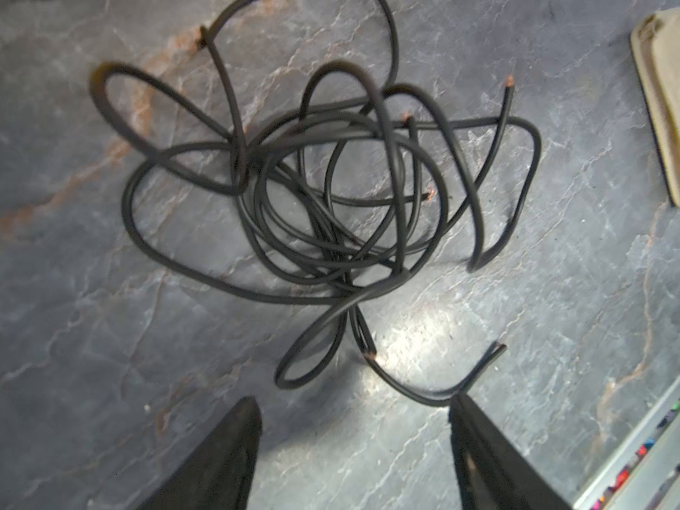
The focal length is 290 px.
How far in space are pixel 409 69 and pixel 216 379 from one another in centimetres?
17.0

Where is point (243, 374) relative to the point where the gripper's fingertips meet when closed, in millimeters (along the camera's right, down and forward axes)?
(-43, -2, 29)

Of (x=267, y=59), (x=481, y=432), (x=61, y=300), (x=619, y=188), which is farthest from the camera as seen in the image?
(x=619, y=188)

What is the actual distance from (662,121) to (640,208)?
6.2 centimetres

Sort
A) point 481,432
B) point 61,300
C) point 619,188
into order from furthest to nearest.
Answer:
point 619,188 > point 61,300 > point 481,432

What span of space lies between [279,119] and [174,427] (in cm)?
12.4

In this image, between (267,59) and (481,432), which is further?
(267,59)

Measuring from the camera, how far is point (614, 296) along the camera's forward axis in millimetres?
178

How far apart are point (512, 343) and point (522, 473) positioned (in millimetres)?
110

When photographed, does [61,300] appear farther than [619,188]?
No

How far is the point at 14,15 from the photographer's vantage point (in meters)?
0.11

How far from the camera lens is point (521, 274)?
162 millimetres

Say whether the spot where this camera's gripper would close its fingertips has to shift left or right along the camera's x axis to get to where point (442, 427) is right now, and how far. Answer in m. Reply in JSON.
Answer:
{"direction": "right", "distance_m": 0.050}

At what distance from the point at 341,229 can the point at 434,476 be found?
0.12 m

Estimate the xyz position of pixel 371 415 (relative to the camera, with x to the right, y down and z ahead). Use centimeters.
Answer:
(1.5, 7.1, 13.6)

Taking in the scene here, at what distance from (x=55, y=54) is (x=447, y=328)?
20.3 centimetres

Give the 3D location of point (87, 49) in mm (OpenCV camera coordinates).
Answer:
(-102, -78, 118)

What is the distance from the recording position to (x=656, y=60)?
18.8cm

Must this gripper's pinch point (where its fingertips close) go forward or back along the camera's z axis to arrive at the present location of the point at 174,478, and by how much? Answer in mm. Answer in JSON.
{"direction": "back", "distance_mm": 31}

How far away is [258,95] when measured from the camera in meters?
0.13

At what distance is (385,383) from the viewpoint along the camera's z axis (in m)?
0.14

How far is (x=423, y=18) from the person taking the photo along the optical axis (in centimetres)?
15.7

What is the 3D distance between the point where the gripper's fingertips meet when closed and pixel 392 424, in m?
0.06

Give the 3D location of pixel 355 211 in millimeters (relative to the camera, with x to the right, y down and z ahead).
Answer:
(8, -20, 141)

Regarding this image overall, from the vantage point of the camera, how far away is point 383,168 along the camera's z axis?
0.15 m

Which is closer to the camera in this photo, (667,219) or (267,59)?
(267,59)

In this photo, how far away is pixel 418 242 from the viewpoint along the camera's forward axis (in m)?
0.15
